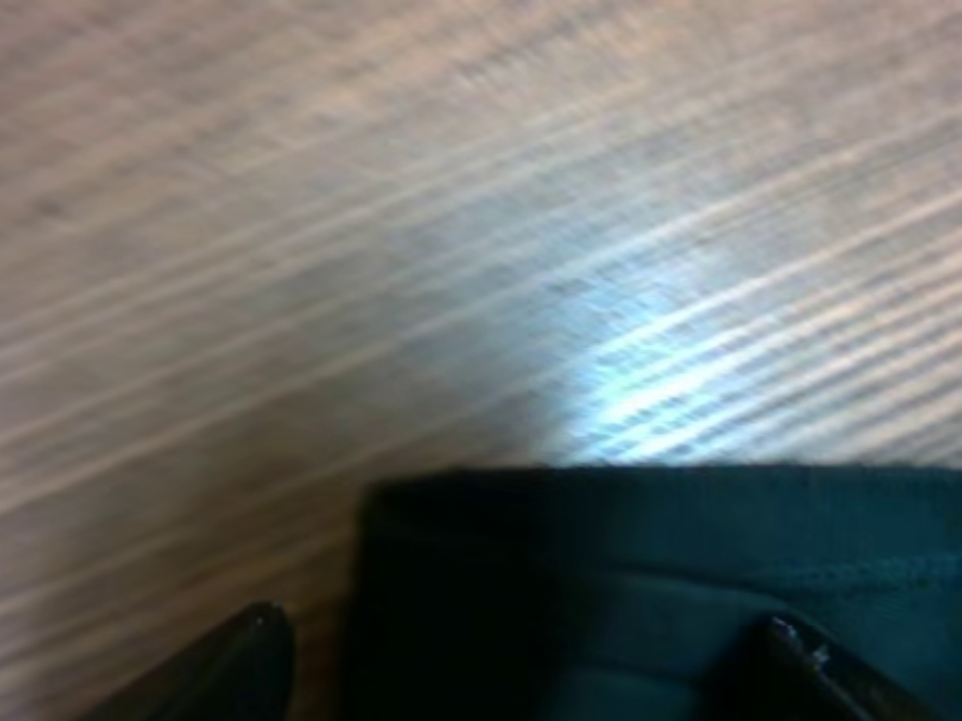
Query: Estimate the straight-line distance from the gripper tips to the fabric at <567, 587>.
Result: 11mm
